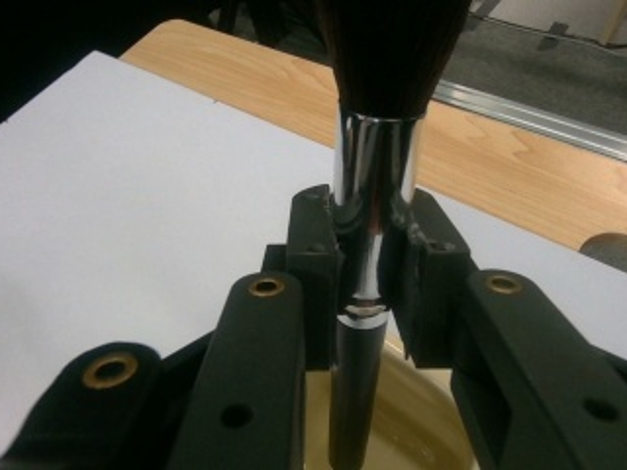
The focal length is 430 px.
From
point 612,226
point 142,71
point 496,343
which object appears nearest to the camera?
point 496,343

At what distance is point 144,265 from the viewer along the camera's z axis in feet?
1.065

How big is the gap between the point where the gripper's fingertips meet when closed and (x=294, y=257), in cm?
3.5

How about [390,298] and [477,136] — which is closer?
[390,298]

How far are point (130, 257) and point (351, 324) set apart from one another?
275 mm

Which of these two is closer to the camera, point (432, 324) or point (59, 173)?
point (432, 324)

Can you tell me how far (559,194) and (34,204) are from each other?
0.433 meters

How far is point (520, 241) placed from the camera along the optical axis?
0.894 ft

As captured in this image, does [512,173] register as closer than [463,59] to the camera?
Yes

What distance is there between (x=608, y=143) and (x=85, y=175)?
3.892ft

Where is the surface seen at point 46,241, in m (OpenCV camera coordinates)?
(-0.220, 0.006, 0.357)

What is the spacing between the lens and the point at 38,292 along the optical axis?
332mm

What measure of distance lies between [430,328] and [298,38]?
1.418 metres

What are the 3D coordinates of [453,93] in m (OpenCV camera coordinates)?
(0.423, -0.427, 1.263)

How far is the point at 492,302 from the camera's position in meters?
0.069

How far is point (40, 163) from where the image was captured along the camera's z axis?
409 millimetres

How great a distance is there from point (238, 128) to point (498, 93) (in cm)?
109.0

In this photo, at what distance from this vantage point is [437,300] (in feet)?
0.267

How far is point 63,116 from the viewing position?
0.438 meters

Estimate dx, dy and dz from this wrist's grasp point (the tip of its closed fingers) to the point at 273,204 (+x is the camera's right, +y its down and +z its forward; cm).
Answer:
(-4.3, -3.0, 21.6)

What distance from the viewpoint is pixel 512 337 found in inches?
2.39

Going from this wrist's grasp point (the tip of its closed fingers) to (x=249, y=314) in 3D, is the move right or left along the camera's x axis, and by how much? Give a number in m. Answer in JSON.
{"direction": "left", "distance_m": 0.023}

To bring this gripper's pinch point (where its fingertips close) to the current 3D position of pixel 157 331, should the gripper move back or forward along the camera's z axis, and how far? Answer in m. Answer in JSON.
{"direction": "forward", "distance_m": 0.182}

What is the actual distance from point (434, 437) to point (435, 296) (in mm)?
168

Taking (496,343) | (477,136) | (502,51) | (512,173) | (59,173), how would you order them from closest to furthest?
(496,343) < (512,173) < (477,136) < (59,173) < (502,51)

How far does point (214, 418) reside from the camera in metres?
0.050

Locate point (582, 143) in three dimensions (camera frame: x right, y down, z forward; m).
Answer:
(0.701, -0.237, 1.075)
